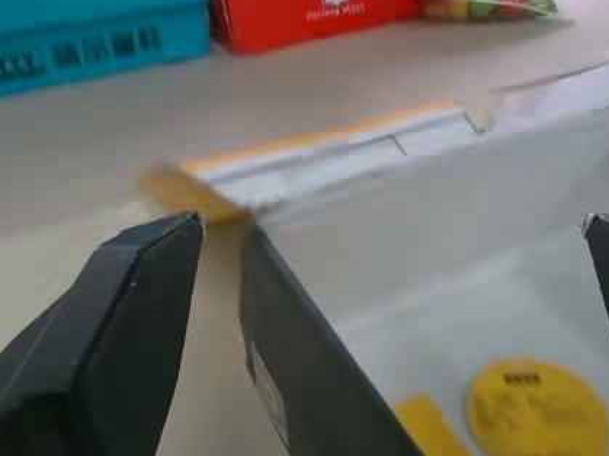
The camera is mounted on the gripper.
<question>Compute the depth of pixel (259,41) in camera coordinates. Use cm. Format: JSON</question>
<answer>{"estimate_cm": 46.6}</answer>
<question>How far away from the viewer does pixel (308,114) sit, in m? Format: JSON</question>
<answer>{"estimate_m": 0.382}</answer>
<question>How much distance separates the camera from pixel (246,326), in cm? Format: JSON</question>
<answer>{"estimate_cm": 20.4}</answer>
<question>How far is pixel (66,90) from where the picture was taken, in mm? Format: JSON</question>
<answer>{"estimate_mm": 431}</answer>
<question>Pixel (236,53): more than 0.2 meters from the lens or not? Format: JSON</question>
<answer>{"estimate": true}</answer>
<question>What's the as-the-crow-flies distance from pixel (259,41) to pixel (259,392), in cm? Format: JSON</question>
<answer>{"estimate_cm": 33.6}</answer>
